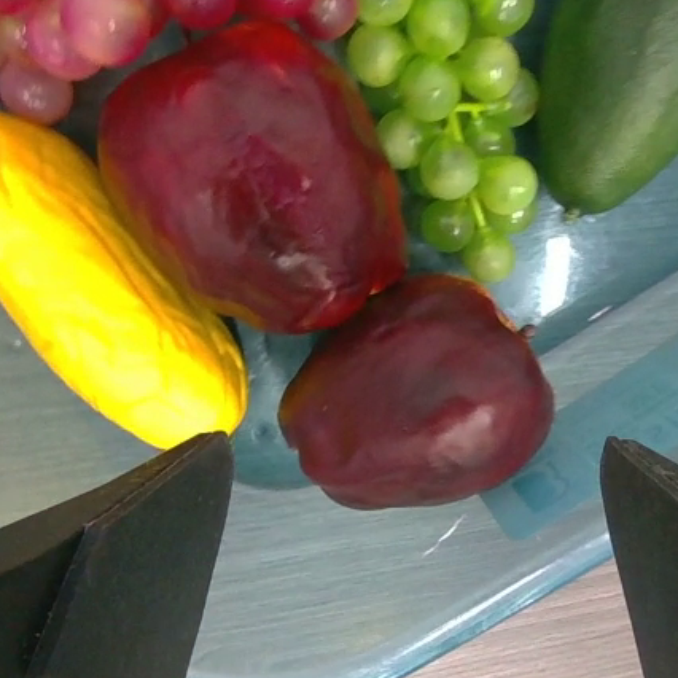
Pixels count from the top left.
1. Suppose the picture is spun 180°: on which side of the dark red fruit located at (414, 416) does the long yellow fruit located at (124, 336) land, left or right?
right
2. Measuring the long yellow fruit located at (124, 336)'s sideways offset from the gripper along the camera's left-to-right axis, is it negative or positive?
negative
